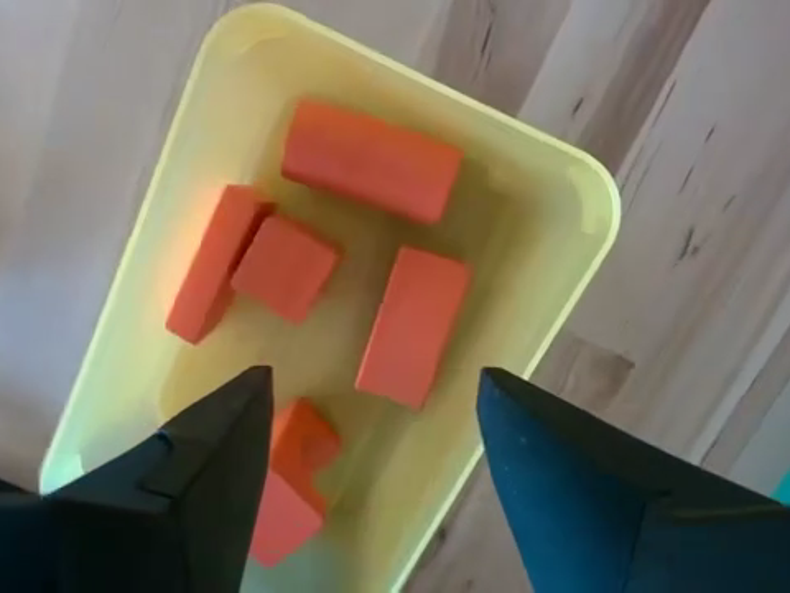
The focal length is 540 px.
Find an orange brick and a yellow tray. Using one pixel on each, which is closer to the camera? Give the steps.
Orange brick: pixel (290, 261), depth ≈ 18.8 cm
Yellow tray: pixel (527, 224), depth ≈ 21.0 cm
Compare the depths: 18.8 < 21.0
Closer: orange brick
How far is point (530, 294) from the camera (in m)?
0.200
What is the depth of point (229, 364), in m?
0.238
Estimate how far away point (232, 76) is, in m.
0.179
